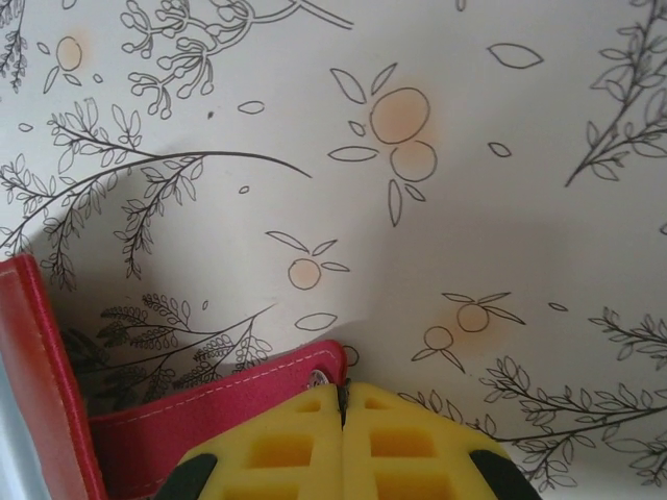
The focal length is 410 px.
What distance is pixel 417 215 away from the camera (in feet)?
0.29

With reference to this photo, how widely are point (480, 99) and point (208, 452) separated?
3.18 inches

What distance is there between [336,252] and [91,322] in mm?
86

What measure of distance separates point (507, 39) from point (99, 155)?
10.7 cm

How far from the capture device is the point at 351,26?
8.6cm

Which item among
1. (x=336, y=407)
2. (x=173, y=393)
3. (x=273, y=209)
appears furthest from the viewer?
(x=173, y=393)

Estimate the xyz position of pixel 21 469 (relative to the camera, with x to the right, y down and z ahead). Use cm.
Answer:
(-9.7, 6.8, 12.5)

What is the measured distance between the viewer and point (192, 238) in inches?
4.28

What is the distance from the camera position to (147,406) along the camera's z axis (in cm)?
11.6

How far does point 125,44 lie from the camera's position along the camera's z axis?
0.343ft

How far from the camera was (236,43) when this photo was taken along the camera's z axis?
0.10 m

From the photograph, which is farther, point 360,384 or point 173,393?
point 173,393

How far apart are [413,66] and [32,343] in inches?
3.90

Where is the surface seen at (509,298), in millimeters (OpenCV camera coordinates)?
(37, 10, 86)

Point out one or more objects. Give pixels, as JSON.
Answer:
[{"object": "small clasp", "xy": [319, 378]}]

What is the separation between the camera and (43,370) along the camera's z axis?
88mm

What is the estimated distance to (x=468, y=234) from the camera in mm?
86

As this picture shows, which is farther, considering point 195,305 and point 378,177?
point 195,305
